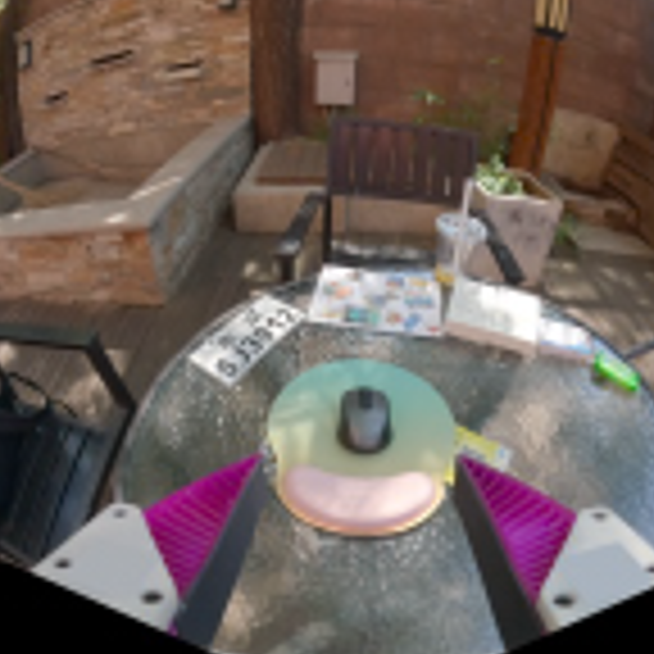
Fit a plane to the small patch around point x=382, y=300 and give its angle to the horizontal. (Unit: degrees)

0 deg

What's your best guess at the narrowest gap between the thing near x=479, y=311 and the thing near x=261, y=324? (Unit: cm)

21.9cm

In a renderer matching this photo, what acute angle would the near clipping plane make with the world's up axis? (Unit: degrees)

43 deg

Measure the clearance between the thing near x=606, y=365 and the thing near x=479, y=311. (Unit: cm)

11.0cm

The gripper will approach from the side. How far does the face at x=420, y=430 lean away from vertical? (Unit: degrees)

88 deg

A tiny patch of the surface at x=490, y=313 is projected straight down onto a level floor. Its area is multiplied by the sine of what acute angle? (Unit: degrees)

88 deg

